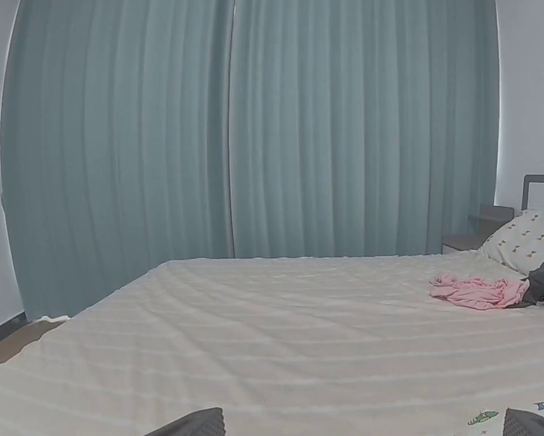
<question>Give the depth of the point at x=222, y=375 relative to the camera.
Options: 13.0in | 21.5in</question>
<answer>21.5in</answer>
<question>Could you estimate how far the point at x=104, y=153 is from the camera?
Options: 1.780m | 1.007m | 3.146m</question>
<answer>1.780m</answer>
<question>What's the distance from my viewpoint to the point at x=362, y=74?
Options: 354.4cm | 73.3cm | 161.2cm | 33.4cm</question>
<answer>161.2cm</answer>
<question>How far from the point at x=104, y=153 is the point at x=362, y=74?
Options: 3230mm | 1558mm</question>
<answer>1558mm</answer>
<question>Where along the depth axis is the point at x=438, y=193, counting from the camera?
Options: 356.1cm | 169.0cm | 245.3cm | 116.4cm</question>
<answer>169.0cm</answer>
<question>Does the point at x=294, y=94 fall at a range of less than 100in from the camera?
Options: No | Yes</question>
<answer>Yes</answer>
